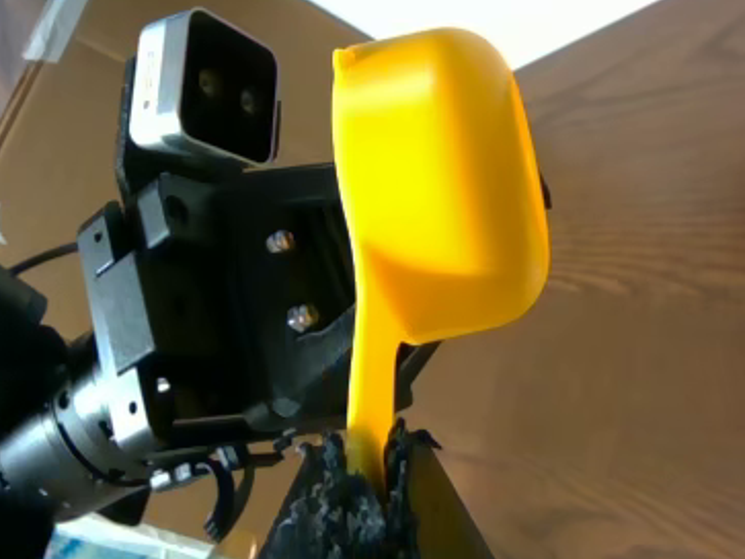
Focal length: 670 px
How far apart are the jaw tips and the scoop at x=440, y=183?
A. 0.047 meters B. 0.029 meters
Answer:
A.
